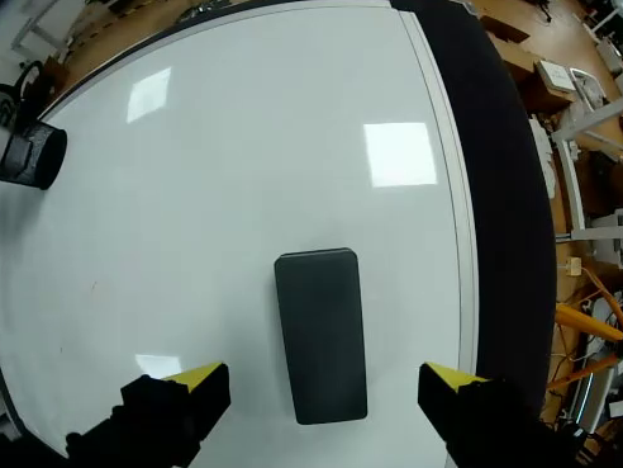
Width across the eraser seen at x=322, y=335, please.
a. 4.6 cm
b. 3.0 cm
a. 4.6 cm

